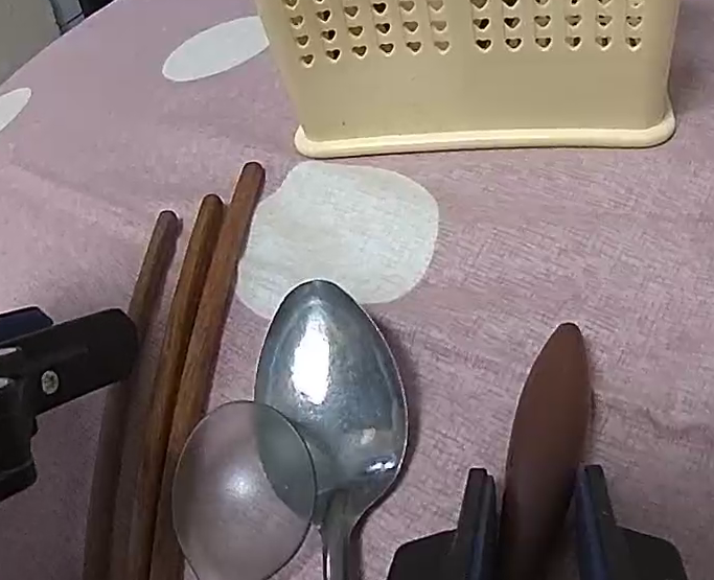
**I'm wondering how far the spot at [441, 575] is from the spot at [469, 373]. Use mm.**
69 mm

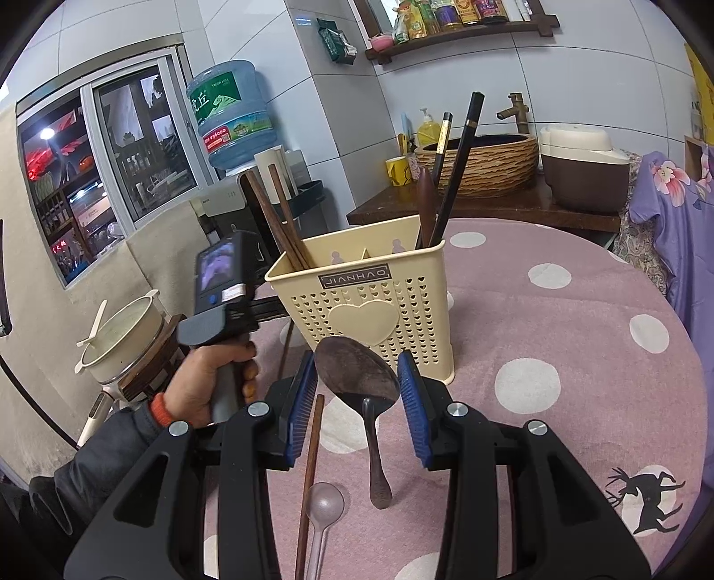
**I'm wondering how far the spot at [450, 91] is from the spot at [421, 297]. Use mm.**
1008 mm

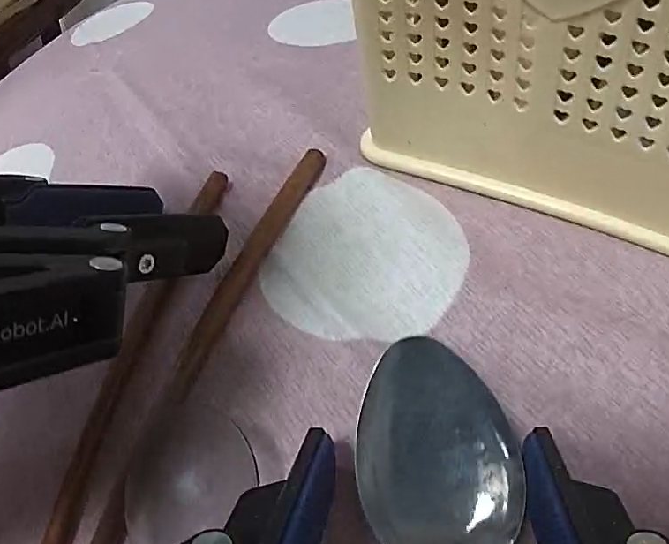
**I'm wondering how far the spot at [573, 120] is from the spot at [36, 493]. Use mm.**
188 mm

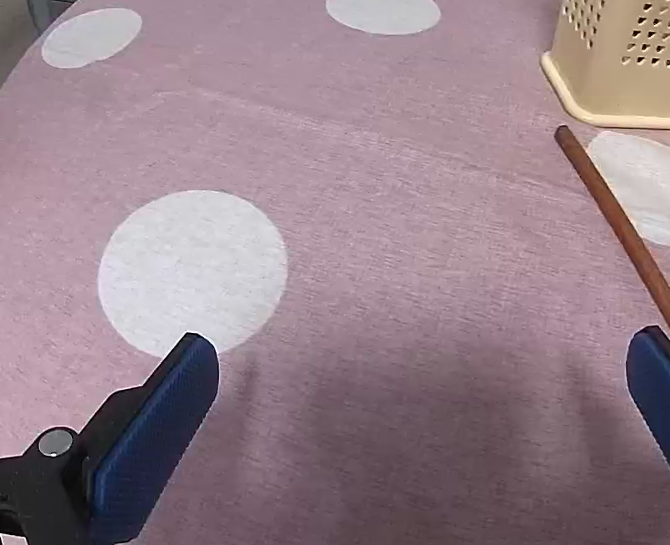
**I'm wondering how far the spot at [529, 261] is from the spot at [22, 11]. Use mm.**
960 mm

